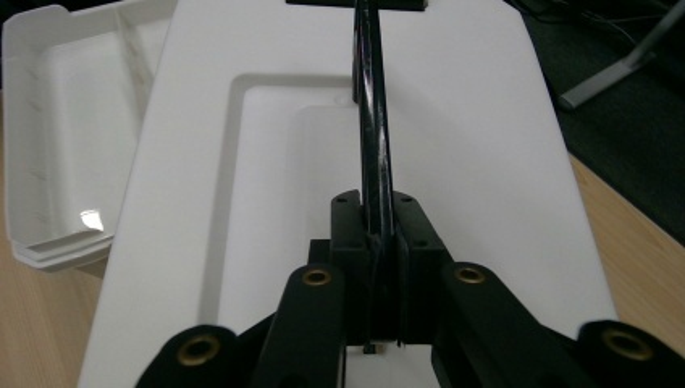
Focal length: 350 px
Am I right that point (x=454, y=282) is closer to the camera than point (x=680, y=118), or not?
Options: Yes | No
Yes
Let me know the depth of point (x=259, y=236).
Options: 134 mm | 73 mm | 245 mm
134 mm
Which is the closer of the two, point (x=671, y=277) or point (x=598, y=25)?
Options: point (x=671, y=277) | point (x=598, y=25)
point (x=671, y=277)
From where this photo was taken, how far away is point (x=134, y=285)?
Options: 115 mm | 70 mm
115 mm
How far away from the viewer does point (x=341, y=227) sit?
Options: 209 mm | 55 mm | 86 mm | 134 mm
86 mm
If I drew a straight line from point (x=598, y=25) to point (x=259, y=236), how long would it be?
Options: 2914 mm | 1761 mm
1761 mm
